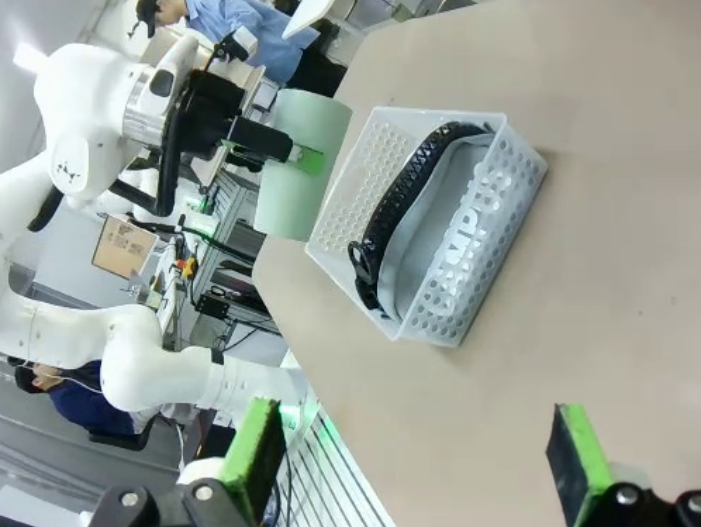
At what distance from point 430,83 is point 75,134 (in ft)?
1.59

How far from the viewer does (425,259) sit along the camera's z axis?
1.485 feet

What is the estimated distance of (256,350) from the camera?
2333 mm

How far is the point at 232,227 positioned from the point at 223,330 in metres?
0.52

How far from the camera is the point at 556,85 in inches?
18.33

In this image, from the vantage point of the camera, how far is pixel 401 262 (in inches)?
17.94

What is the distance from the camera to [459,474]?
0.40 meters

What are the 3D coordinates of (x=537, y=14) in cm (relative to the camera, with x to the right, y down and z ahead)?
(22.2, -30.2, 53.8)

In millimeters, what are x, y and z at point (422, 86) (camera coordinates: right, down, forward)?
(106, -264, 726)

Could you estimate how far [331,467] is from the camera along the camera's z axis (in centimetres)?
81.0

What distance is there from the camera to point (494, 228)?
43.7 cm

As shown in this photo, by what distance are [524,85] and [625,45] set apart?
0.435 feet

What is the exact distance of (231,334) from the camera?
2386mm

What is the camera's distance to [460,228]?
0.42 m

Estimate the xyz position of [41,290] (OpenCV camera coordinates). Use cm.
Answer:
(-305.8, 27.7, 440.8)

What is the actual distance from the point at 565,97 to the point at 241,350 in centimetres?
210.0

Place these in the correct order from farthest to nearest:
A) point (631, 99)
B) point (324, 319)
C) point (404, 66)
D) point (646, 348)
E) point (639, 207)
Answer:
point (404, 66)
point (324, 319)
point (631, 99)
point (639, 207)
point (646, 348)

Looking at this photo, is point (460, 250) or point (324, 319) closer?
point (460, 250)

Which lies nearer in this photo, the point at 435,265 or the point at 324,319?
the point at 435,265

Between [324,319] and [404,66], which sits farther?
[404,66]

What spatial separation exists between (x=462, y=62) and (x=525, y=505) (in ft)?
1.82

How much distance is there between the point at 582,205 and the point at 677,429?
20.2cm

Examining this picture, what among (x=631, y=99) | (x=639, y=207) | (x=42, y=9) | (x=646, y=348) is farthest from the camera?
(x=42, y=9)
